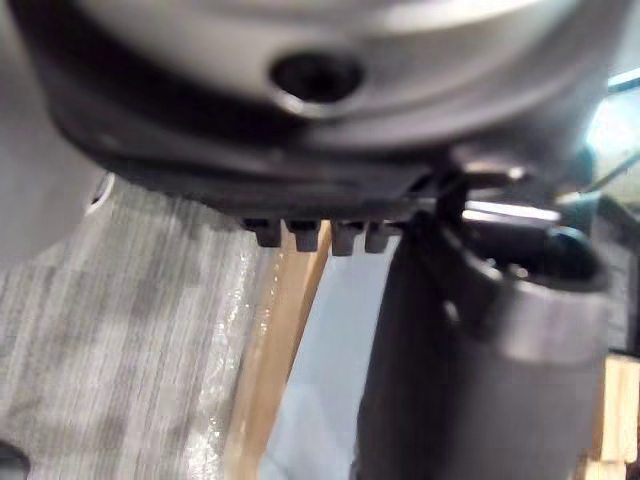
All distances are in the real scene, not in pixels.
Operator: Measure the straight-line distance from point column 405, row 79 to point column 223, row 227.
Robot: About 67.7 cm.
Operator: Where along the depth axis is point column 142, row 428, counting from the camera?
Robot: Looks like 62.8 cm.
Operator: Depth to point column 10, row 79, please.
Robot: Roughly 13.1 cm.
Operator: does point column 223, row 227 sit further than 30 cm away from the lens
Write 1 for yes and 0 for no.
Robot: 1
